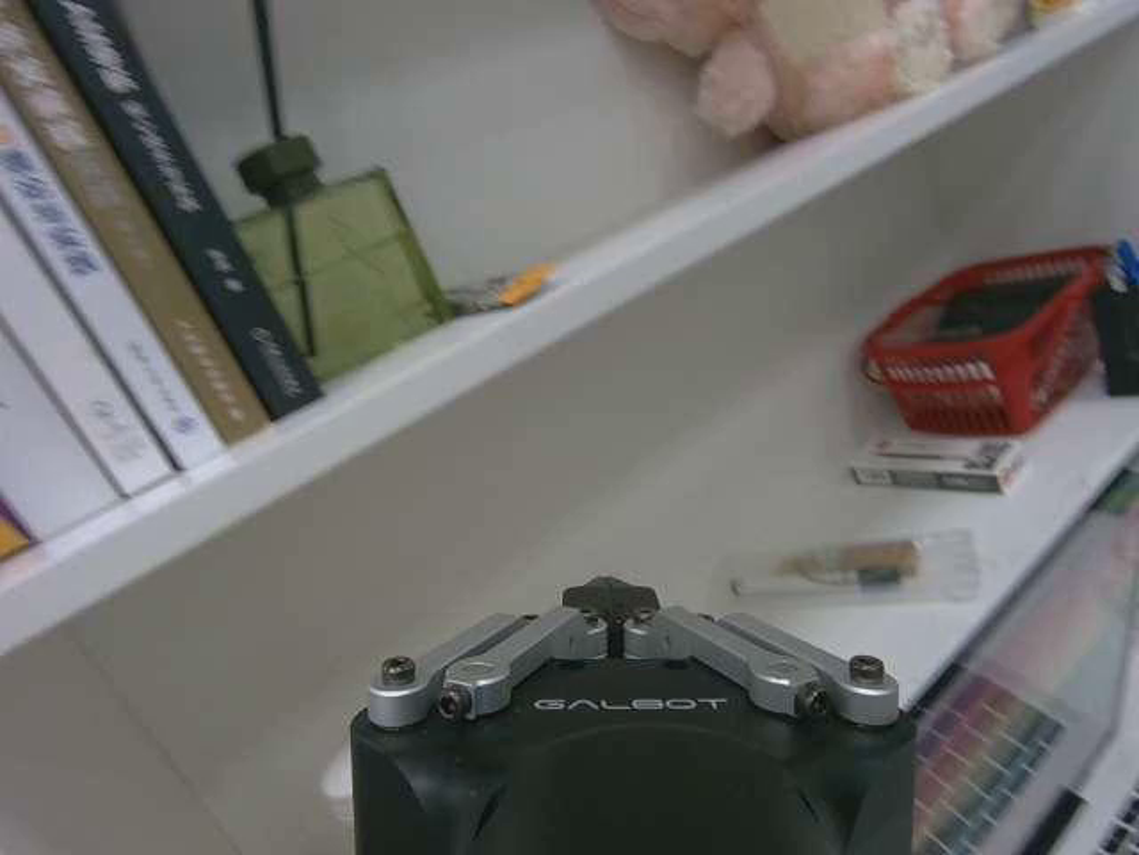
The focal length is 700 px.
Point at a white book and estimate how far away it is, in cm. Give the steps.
Location: (54, 223)
Edges: (68, 299), (114, 269)
Span in the image = √((114 − 68)² + (299 − 269)²) = 55 px
Physical span ≈ 2.0 cm
Distance from the camera = focal length × physical span ÷ span in the image = 700 × 2.0 ÷ 55 = 25.5 cm
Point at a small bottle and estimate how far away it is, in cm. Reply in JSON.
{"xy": [339, 257], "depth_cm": 38.4}
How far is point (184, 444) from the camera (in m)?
0.283
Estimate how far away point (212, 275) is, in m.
0.300
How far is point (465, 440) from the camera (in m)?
0.543
